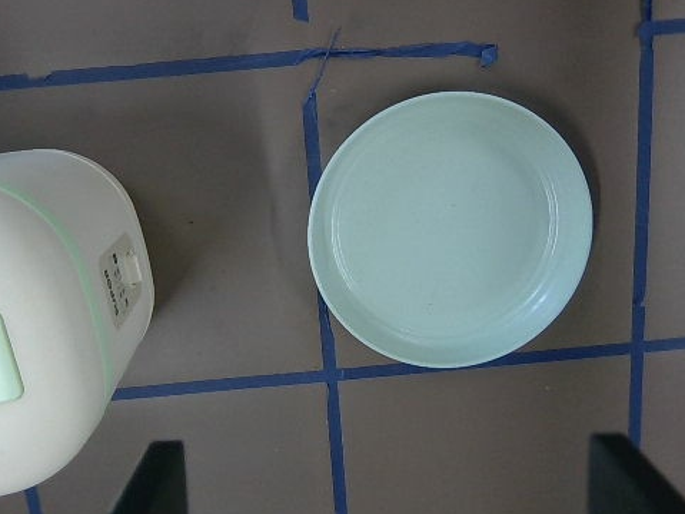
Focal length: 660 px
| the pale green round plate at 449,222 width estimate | 7.9in |
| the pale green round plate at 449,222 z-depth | 18.8in |
